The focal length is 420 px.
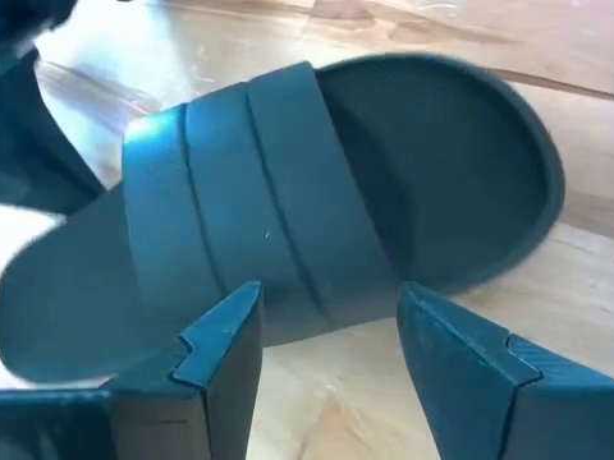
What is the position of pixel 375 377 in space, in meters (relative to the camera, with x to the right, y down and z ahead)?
(0.025, 0.055, 0.153)

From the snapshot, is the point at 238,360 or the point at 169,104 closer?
the point at 238,360

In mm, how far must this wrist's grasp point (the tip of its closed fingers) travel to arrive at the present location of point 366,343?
55

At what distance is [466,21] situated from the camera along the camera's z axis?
162mm

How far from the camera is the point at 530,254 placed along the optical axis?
0.452ft

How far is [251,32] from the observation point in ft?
0.668

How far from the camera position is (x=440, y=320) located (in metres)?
0.083

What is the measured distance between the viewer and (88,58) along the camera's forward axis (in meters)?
0.251

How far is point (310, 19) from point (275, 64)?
2.5 cm

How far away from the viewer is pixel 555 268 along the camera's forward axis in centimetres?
13.6

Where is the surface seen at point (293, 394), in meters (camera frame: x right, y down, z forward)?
(-0.005, 0.065, 0.164)

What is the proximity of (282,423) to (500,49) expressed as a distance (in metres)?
0.167

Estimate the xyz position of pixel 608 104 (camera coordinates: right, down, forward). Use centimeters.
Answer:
(10.0, -4.2, 13.8)

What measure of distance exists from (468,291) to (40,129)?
0.198 m

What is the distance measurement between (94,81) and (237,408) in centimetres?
23.8

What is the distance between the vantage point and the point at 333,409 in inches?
6.18

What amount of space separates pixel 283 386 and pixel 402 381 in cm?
4.8

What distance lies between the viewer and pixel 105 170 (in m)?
0.228

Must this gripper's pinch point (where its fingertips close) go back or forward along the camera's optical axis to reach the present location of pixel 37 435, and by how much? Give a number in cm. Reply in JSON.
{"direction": "back", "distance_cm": 7.6}

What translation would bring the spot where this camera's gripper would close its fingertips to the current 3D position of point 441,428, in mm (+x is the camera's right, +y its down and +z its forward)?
(18, 21, -27)

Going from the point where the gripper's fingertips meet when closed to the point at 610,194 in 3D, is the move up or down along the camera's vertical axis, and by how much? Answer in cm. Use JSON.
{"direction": "up", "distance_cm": 3.0}

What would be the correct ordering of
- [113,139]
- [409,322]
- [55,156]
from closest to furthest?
[409,322], [55,156], [113,139]

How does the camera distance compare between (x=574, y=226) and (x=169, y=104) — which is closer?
(x=574, y=226)

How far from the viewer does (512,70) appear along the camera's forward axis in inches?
5.97

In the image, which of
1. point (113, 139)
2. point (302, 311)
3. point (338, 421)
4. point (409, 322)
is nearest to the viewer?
point (409, 322)

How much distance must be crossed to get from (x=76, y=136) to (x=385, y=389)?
0.221 metres

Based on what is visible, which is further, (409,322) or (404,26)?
(404,26)
